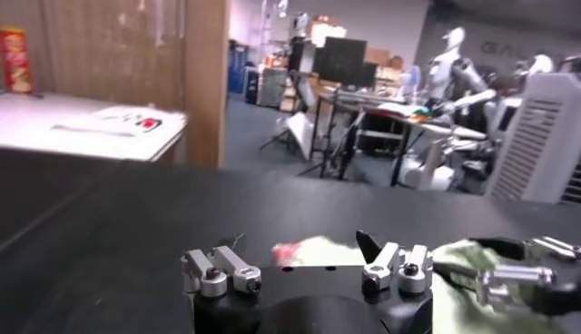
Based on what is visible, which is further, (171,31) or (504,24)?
(504,24)

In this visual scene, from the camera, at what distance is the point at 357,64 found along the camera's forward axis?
85.62 inches

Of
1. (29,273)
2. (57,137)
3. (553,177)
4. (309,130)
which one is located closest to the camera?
(29,273)

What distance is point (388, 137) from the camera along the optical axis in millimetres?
4015

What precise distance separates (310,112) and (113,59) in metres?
3.29

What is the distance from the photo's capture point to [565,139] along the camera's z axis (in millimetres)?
1144

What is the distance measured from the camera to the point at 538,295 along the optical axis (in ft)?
0.83

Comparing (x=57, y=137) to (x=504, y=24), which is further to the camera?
(x=504, y=24)

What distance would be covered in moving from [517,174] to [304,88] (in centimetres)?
277.8

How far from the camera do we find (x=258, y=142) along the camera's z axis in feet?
12.43

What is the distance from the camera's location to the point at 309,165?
3260 millimetres

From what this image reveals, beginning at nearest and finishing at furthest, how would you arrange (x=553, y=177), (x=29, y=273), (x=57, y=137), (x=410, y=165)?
(x=29, y=273) → (x=57, y=137) → (x=553, y=177) → (x=410, y=165)

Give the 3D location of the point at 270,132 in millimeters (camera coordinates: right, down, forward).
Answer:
(-307, -517, 4395)

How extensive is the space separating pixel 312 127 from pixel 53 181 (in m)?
3.27

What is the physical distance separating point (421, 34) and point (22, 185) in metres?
8.14

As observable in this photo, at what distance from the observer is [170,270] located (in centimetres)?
33.6

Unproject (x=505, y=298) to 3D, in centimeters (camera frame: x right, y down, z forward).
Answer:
(19.5, 11.8, 26.9)

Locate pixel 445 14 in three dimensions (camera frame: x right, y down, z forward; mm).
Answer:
(3538, -3529, 6777)

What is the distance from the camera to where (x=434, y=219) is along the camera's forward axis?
56.2cm

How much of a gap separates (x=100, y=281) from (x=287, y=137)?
3.59m

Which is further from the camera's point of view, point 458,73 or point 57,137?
point 458,73

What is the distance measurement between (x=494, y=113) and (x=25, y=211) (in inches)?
91.99

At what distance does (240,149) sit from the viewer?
3.45 metres
